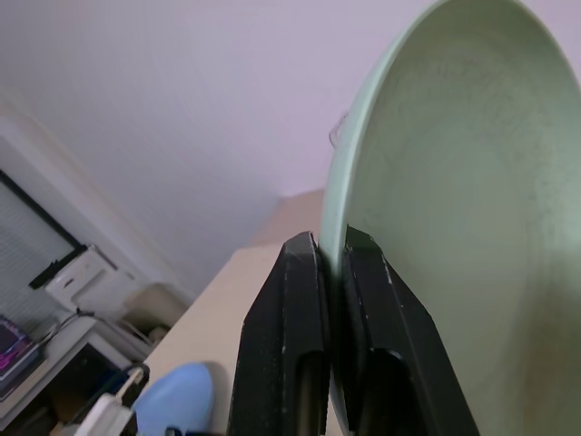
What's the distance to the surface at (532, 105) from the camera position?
~16.1 centimetres
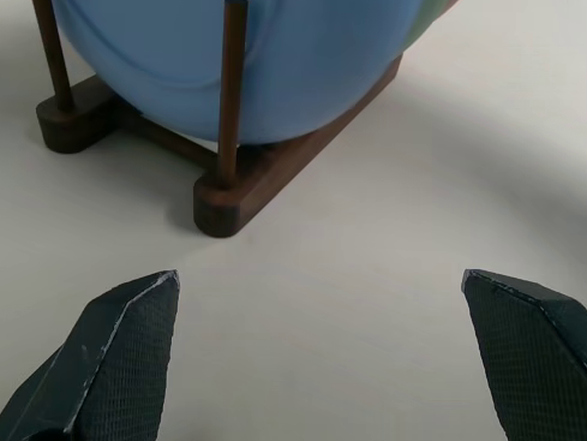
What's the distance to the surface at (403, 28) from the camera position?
~16.9 centimetres
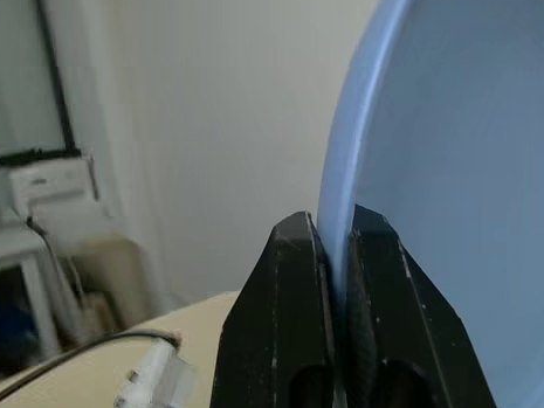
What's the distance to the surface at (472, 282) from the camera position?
~14.4 centimetres
